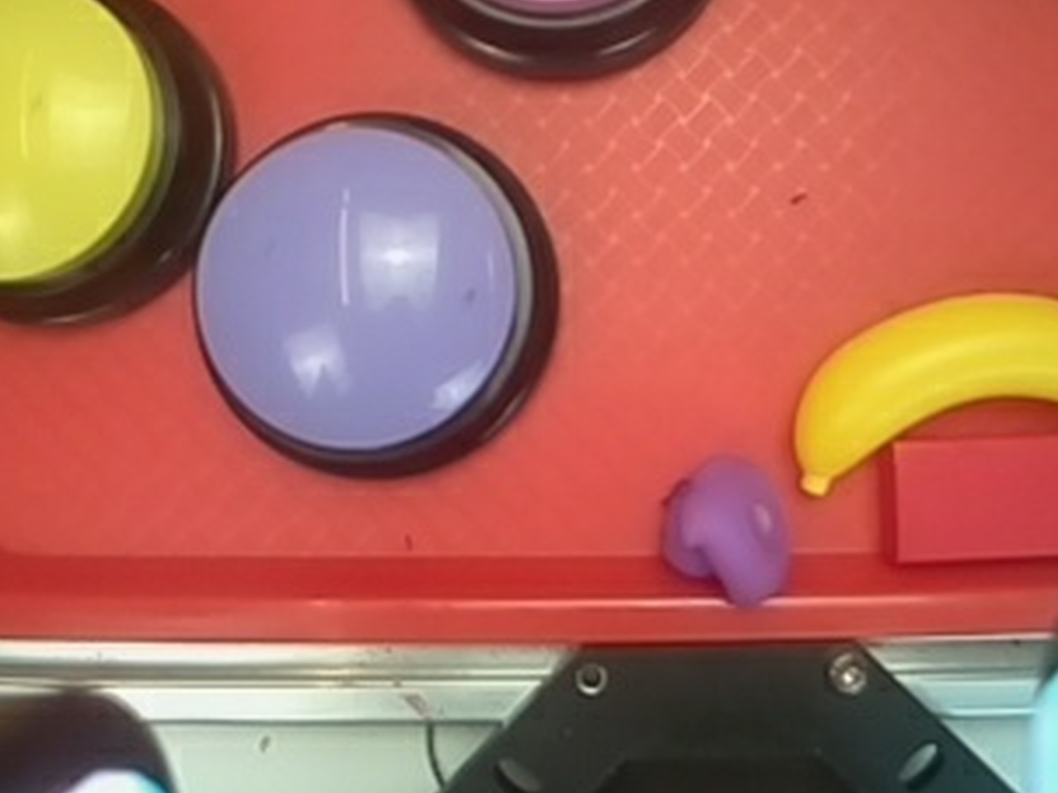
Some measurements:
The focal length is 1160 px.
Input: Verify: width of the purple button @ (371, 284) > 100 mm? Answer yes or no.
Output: No
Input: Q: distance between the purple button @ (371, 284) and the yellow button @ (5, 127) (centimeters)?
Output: About 8.7 cm
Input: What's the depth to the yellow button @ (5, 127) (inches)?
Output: About 9.5 in
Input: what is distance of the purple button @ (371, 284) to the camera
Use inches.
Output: About 9.4 in
